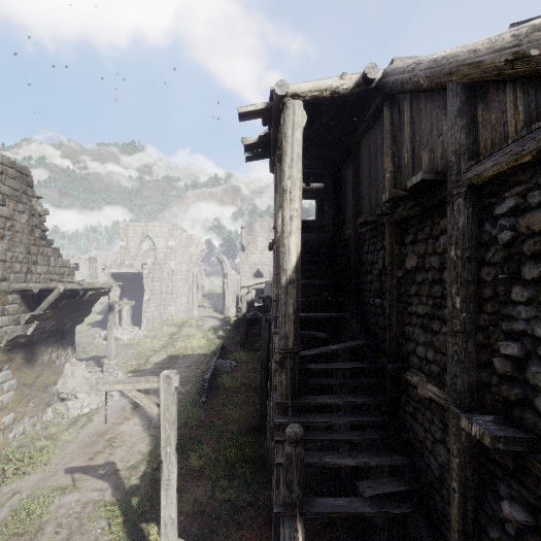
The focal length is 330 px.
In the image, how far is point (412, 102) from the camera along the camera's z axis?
5.77m

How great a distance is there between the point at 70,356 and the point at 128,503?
10.7 m

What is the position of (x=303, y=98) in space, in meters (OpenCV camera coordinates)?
(0.70, -3.59, 6.81)

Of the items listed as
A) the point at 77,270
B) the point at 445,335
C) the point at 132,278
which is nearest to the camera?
the point at 445,335

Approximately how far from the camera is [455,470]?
3.92 m

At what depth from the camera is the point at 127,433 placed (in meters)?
13.8

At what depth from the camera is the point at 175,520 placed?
673 centimetres

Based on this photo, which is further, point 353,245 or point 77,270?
point 77,270

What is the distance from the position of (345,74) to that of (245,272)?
31.2 metres

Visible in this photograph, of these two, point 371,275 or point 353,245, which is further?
point 353,245

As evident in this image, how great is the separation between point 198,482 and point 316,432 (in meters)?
6.91

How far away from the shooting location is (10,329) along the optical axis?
13.2 meters

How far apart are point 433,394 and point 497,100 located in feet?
12.6

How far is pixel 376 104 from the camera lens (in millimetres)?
7200

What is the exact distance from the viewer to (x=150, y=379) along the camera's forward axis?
22.2 ft

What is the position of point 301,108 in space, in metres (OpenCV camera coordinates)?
(0.65, -3.35, 6.78)

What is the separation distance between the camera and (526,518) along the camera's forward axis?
296 centimetres

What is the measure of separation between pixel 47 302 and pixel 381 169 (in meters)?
13.3

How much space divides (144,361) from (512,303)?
2349cm

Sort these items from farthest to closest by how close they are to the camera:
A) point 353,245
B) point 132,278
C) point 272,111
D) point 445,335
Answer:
1. point 132,278
2. point 353,245
3. point 272,111
4. point 445,335

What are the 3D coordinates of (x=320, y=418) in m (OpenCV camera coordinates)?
(0.95, 2.77, 6.16)

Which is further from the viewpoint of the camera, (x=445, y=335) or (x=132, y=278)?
(x=132, y=278)

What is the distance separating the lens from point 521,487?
3.11 metres
